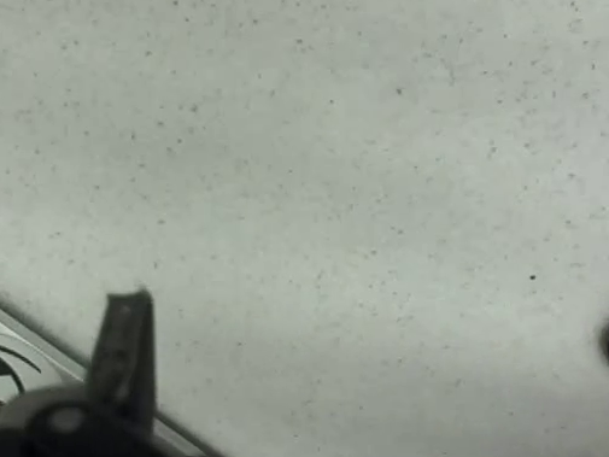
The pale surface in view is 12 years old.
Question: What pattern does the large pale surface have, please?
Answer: Small dark speckles

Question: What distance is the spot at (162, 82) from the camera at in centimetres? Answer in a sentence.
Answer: In camera coordinates, the spot at (162, 82) has a depth of 37.6 cm.

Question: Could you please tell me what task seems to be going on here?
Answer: No clear task is visible; the gripper just appears to be held over a mostly empty speckled surface.

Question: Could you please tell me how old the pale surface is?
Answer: 12 years

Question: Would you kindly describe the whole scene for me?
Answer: The view is mostly a pale grey-green surface scattered with small dark specks. A blurry dark gripper finger reaches in at the lower left, next to a light-coloured edge with dark curved markings in the corner. A small part of another dark shape shows at the right edge.

